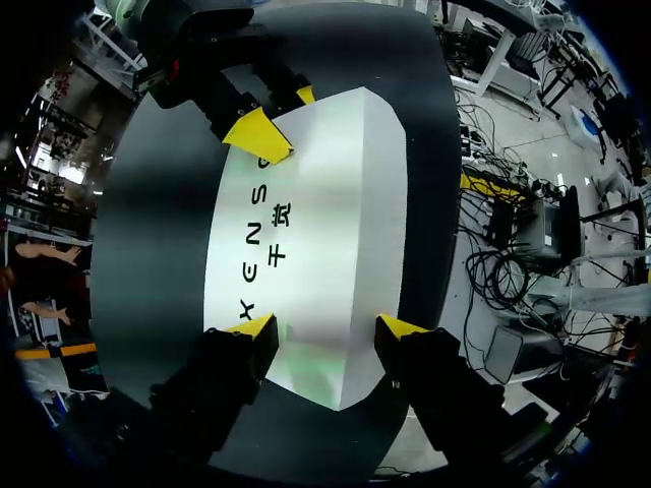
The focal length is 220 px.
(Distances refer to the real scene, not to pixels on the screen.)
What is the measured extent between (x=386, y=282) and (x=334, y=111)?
0.358 feet

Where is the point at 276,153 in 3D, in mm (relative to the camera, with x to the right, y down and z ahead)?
(-32, -54, 125)

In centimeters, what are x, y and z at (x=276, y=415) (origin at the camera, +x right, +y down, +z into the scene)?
(-5.8, 20.0, 17.7)

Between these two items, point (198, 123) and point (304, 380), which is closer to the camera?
point (304, 380)

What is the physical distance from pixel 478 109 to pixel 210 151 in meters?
1.508

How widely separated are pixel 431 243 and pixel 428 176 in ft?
0.216

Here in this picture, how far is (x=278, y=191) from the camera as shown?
0.132 m

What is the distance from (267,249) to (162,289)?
0.211 metres

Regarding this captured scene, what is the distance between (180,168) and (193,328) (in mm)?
213

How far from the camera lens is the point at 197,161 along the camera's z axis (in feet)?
0.762

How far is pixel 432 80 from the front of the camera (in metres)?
0.200

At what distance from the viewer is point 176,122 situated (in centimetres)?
25.8

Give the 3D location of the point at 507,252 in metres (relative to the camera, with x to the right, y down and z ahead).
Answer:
(0.806, 0.063, 0.713)

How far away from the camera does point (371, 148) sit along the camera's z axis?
110 millimetres

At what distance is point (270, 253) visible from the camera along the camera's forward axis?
12.9cm

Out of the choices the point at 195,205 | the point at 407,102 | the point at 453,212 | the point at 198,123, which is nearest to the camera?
the point at 453,212

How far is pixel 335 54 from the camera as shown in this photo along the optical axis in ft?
0.743

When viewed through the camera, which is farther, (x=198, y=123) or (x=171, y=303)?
(x=198, y=123)

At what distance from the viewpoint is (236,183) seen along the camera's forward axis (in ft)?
0.528

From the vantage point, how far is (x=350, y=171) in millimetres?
106

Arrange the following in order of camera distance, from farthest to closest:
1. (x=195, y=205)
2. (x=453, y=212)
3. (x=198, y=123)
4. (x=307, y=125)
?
(x=198, y=123) → (x=195, y=205) → (x=453, y=212) → (x=307, y=125)

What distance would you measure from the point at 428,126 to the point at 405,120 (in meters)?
0.027

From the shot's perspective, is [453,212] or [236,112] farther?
[453,212]
